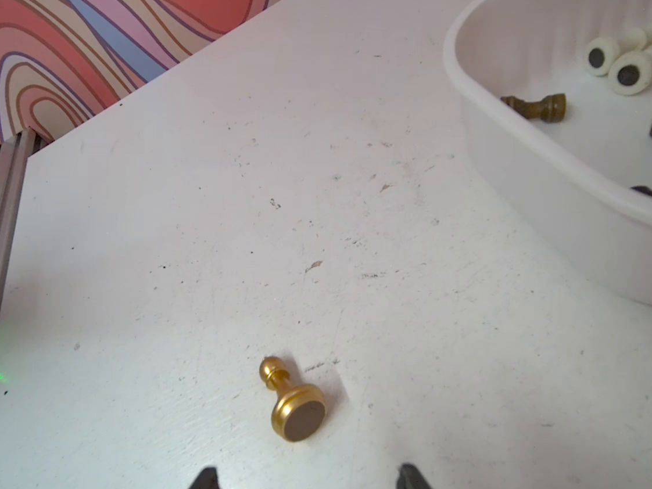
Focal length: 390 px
You point straight at the white pawn at (606, 47) after moving 17 centimetres to the right and 9 centimetres up.
Along the gripper's pointing direction, the white pawn at (606, 47) lies ahead of the fingertips by 19 centimetres.
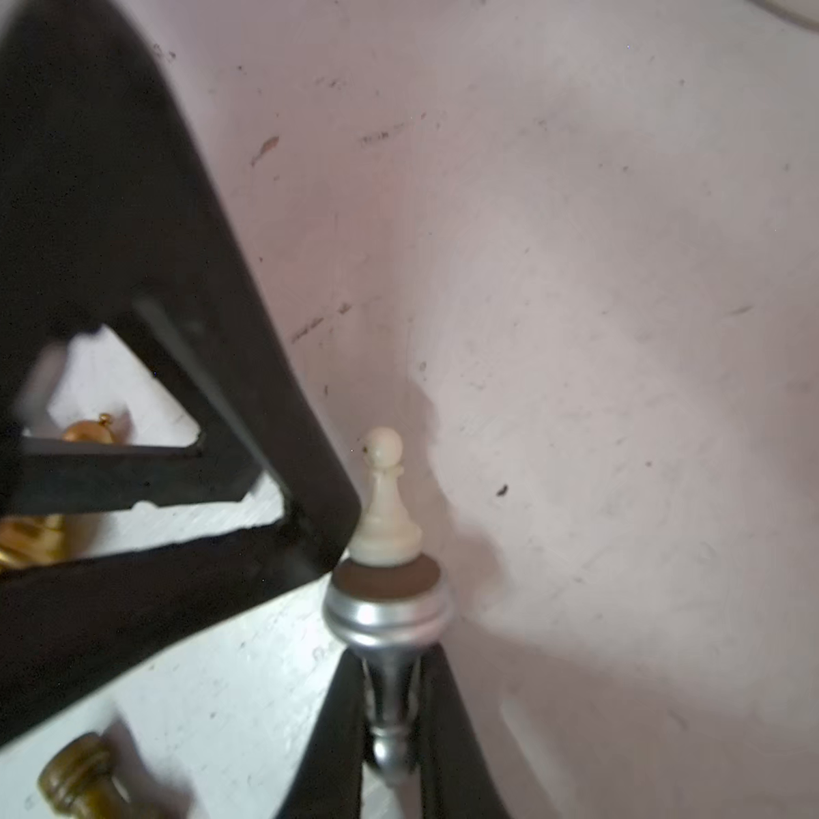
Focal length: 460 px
You point straight at the white pawn after moving 0 centimetres to the left and 2 centimetres up.
Along the gripper's pointing direction, the white pawn lies ahead of the fingertips by 1 centimetre.
